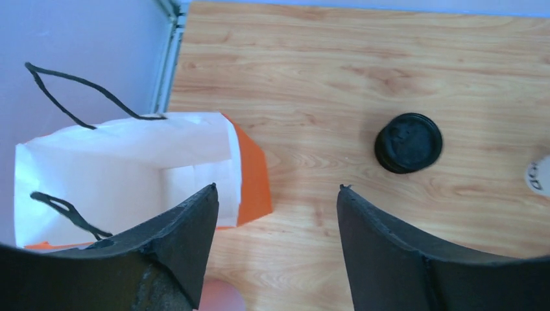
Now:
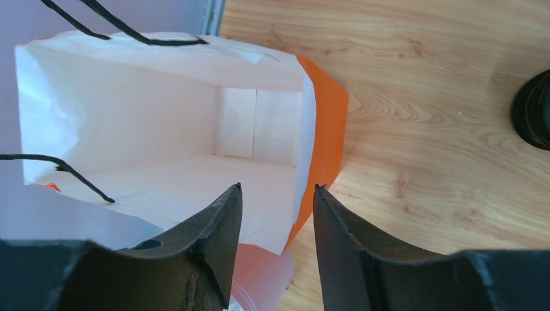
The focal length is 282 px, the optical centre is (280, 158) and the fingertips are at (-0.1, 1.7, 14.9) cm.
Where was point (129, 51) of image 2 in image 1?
[104, 138]
